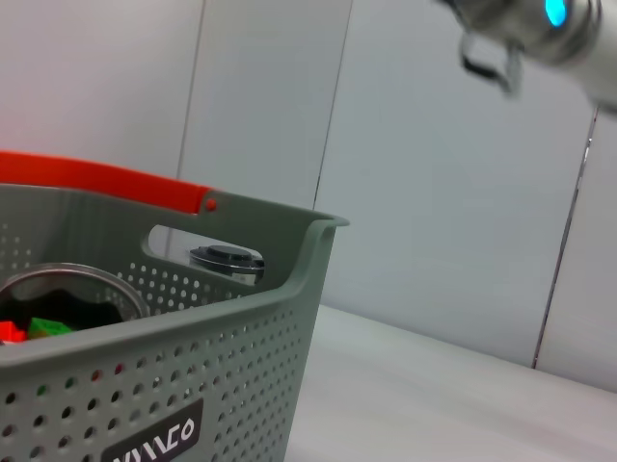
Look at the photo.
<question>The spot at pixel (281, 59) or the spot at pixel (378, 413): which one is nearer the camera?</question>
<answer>The spot at pixel (378, 413).</answer>
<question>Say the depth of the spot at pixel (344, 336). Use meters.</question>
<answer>0.823 meters.</answer>
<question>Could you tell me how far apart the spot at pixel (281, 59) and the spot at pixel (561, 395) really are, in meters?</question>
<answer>0.569 meters.</answer>
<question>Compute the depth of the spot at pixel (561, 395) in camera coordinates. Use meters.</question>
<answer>0.743 meters.</answer>
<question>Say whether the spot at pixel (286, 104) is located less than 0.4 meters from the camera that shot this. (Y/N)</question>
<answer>N.</answer>
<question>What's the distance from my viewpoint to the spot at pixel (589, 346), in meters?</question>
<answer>0.833 meters.</answer>
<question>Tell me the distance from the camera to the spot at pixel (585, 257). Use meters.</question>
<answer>0.836 meters.</answer>
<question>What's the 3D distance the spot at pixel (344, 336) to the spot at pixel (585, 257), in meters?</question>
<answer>0.358 meters.</answer>
